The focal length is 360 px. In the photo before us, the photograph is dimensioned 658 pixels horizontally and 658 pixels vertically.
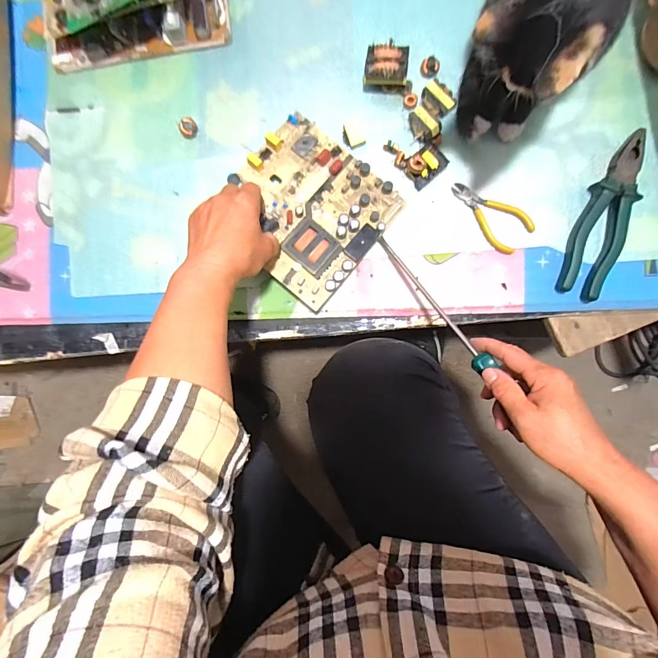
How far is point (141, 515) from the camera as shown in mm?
224

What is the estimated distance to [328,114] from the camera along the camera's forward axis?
0.46 m

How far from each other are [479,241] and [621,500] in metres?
0.30

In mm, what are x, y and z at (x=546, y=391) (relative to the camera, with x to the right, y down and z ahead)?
(186, 53, 311)

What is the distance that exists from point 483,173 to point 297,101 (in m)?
0.25

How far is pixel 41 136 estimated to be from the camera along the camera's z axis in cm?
49.6

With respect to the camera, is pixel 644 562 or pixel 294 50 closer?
pixel 644 562

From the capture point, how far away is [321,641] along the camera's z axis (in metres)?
0.21

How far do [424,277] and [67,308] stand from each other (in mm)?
472

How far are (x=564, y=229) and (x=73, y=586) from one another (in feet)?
1.79

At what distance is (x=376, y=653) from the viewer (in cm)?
20.2

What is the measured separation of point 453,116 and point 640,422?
68.8 cm

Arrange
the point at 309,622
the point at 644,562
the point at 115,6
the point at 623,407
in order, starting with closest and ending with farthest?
the point at 309,622, the point at 644,562, the point at 115,6, the point at 623,407

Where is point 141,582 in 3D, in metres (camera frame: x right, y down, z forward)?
(-0.095, 0.128, 0.185)

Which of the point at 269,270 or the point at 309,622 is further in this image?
the point at 269,270

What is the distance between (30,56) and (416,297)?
2.050 feet

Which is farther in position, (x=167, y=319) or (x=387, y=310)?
(x=387, y=310)

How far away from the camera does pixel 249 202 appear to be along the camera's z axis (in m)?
0.36

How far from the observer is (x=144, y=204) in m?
0.48

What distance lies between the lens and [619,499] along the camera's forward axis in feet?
0.91

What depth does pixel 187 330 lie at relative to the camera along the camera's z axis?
0.29 meters

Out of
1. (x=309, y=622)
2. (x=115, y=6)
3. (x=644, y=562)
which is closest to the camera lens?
(x=309, y=622)

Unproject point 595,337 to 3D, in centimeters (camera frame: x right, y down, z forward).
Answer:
(33.3, 1.0, 45.5)
